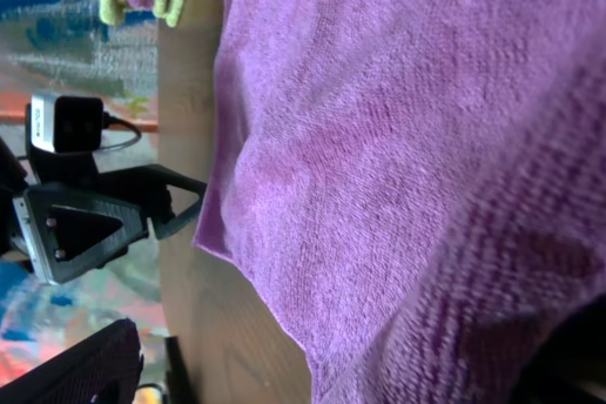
(1) How far forward along the tool axis does the purple cloth at pixel (438, 200) sit relative to the gripper's fingertips (inches)? Format: JSON
Solution: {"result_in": 0.7}
(2) To get the tool pointing straight at the purple cloth at pixel (438, 200), which way do I go and by how much (inches)? Format: JSON Use signs: + is right and down.
Solution: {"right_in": 1.5, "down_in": -1.3}
